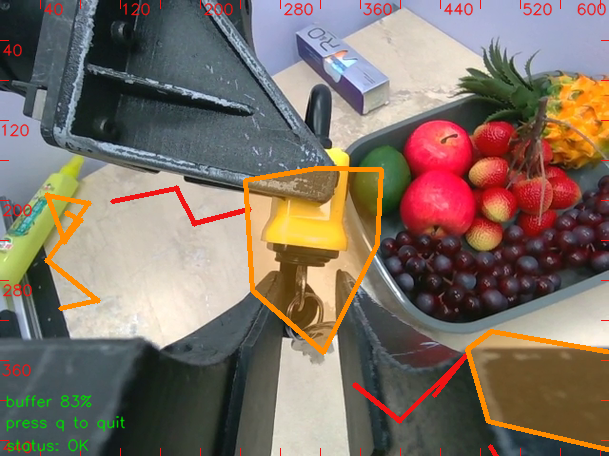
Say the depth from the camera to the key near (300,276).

About 13.7 cm.

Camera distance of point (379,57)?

About 61.2 cm.

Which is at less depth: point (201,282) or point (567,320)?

Point (567,320).

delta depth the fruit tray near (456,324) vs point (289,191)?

About 21.9 cm.

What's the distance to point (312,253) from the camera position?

About 12.4 cm.

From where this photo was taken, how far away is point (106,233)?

About 50.9 cm.

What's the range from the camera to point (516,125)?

About 43.7 cm.

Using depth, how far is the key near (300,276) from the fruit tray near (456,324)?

About 24.7 cm.

